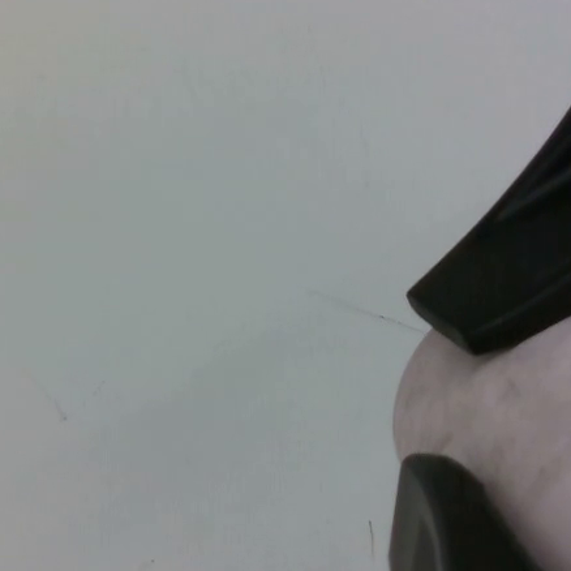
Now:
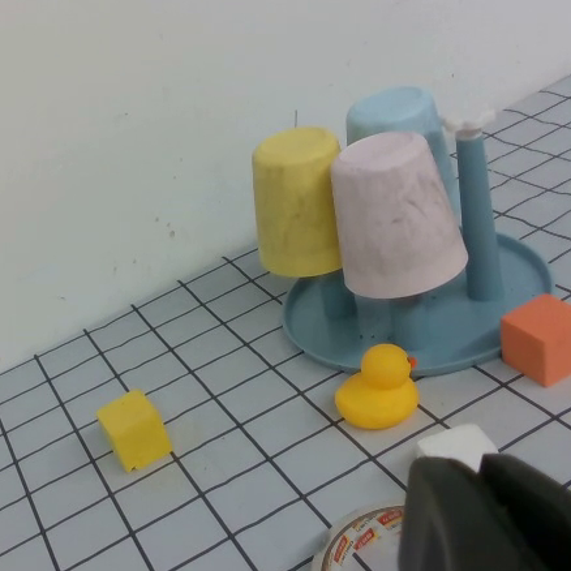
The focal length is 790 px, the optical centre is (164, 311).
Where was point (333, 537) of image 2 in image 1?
out of view
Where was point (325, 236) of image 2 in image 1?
out of view
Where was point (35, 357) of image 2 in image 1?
out of view
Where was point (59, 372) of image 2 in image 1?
out of view
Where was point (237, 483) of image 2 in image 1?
out of view
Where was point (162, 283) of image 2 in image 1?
out of view
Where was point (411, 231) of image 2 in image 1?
out of view
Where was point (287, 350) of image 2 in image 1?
out of view
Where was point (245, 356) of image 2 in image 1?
out of view
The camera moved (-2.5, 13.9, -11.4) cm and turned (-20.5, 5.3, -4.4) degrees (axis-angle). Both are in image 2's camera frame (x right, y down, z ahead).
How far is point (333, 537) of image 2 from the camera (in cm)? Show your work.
In image 1: out of view, so can't triangulate
Depth by eye ~ 40.8 cm
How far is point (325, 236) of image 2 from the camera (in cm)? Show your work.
In image 1: out of view, so can't triangulate
Depth by eye ~ 52.0 cm
